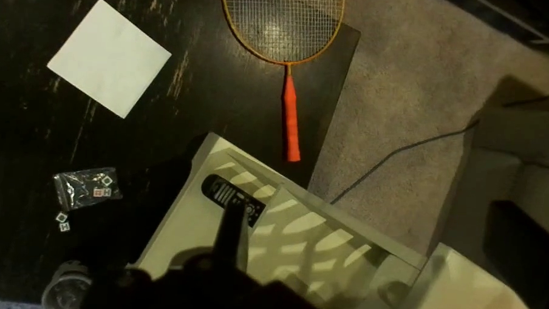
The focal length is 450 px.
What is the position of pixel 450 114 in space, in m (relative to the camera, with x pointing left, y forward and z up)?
(-0.734, 1.847, 0.167)

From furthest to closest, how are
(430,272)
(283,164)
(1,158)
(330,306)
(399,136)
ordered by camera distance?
(399,136)
(283,164)
(1,158)
(330,306)
(430,272)

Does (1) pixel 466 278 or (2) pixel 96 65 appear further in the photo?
(2) pixel 96 65

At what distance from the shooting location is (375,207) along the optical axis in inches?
69.82

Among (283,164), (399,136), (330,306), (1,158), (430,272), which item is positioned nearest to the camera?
(430,272)

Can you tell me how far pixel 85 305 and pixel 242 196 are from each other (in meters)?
0.83

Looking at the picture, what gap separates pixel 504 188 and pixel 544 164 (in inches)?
6.87

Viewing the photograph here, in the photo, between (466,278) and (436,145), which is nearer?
(466,278)

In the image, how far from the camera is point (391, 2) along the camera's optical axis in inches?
65.17

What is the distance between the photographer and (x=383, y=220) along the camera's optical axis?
5.906 feet

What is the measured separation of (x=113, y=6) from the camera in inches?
35.52

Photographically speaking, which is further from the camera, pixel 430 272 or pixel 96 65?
pixel 96 65

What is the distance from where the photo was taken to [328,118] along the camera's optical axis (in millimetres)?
1128

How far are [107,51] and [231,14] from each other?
27.3 cm

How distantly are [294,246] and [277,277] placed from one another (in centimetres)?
5.3

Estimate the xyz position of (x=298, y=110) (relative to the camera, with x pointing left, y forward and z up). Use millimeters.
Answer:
(-59, 1089, 106)

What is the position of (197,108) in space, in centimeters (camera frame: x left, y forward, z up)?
(17.0, 99.5, 10.1)

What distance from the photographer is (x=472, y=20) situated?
181.3cm

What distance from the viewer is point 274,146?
42.34 inches

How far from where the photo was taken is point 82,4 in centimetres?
88.1

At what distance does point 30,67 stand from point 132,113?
20.3 centimetres

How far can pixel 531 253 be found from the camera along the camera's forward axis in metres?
0.13

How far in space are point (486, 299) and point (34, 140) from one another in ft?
2.78
